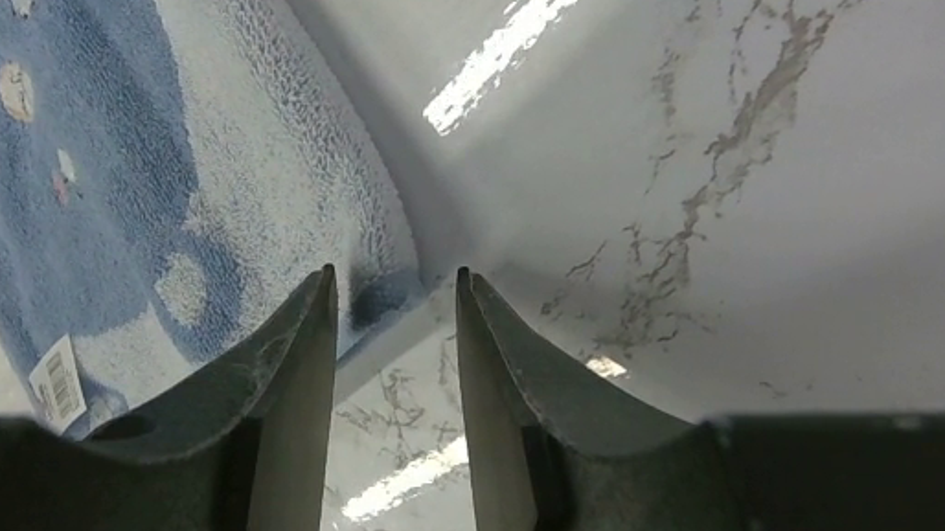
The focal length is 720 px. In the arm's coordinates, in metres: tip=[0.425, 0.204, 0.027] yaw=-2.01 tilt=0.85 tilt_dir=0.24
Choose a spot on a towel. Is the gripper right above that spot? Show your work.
Towel: pixel (131, 142)
Going straight down, the gripper lands at: (439, 270)
Error right in the image: about -0.101 m
Error up in the image: about 0.021 m
Image right, in the arm's axes = (cos(yaw), sin(yaw)) = (cos(-2.01), sin(-2.01)) = (-0.425, -0.905)
Image up, in the arm's axes = (-sin(yaw), cos(yaw)) = (0.905, -0.425)
Move = error right * image right + error up * image up = -0.101 * (-0.425, -0.905) + 0.021 * (0.905, -0.425) = (0.062, 0.082) m
Target = tip + move = (0.425, 0.204) + (0.062, 0.082) = (0.487, 0.286) m
Distance to move = sqrt(0.062^2 + 0.082^2) = 0.103 m
Lined up (within 0.02 m)? 0.103 >= 0.02, so no
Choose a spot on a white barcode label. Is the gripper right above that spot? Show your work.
White barcode label: pixel (57, 390)
Going straight down, the gripper lands at: (439, 270)
Error right in the image: about -0.178 m
Error up in the image: about -0.087 m
Image right, in the arm's axes = (cos(yaw), sin(yaw)) = (cos(-2.01), sin(-2.01)) = (-0.425, -0.905)
Image up, in the arm's axes = (-sin(yaw), cos(yaw)) = (0.905, -0.425)
Move = error right * image right + error up * image up = -0.178 * (-0.425, -0.905) + (-0.087) * (0.905, -0.425) = (-0.003, 0.198) m
Target = tip + move = (0.425, 0.204) + (-0.003, 0.198) = (0.422, 0.402) m
Distance to move = sqrt((-0.003)^2 + 0.198^2) = 0.198 m
Lined up (within 0.02 m)? 0.198 >= 0.02, so no
